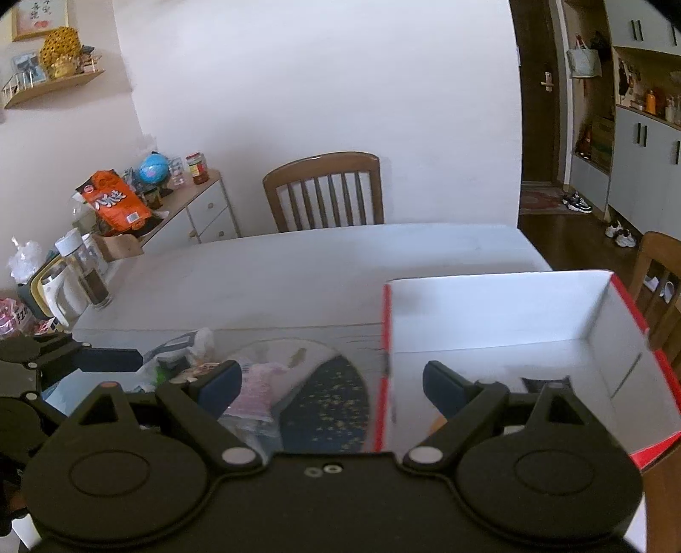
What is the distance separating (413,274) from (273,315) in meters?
0.237

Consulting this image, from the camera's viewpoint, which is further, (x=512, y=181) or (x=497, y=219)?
(x=497, y=219)

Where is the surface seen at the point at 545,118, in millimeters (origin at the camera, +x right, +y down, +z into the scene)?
(1921, -1579, 2100)

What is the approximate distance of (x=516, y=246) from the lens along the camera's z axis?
52.2 centimetres

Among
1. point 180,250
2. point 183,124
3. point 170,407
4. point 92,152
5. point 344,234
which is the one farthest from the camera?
point 183,124

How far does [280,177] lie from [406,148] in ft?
1.656

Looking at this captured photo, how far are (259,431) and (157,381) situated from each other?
0.176 meters

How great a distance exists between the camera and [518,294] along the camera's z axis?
308mm

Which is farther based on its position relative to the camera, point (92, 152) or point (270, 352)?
point (92, 152)

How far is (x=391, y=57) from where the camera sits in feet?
2.988

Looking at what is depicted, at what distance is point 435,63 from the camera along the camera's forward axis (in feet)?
2.952

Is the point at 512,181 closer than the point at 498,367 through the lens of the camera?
No

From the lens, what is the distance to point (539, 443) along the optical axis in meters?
0.051

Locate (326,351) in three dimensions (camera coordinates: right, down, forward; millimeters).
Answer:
(-10, 78, 415)

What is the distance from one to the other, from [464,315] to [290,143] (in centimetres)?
109.6

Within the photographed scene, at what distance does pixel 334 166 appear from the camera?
115.9cm

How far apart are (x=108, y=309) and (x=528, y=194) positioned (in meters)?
2.952

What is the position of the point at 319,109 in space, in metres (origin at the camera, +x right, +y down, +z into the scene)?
(-0.056, -0.698, 1.077)

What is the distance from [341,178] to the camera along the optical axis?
1211 mm

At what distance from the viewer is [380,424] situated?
205mm

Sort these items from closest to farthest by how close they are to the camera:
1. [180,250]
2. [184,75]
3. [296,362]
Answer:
[296,362], [180,250], [184,75]

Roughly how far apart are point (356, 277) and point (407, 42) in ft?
3.161

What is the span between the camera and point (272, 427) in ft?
1.096
